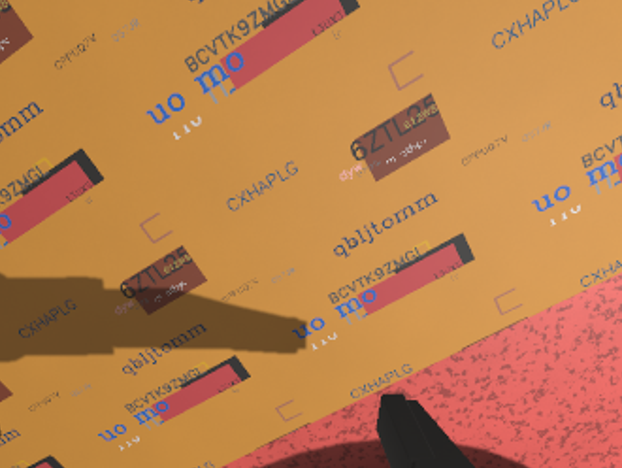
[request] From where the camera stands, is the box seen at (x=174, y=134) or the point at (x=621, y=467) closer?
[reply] Between the box seen at (x=174, y=134) and the point at (x=621, y=467), the lens is nearest to the box seen at (x=174, y=134).
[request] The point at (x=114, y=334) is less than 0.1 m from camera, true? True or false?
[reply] False
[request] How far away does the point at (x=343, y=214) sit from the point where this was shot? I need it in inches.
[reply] Measured from the camera, the point at (x=343, y=214) is 5.5 in away.
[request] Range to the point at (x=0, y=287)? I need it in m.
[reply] The point at (x=0, y=287) is at a depth of 0.128 m.
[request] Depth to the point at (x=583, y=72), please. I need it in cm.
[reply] The point at (x=583, y=72) sits 13.7 cm from the camera.
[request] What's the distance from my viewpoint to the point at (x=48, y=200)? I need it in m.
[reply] The point at (x=48, y=200) sits 0.123 m from the camera.
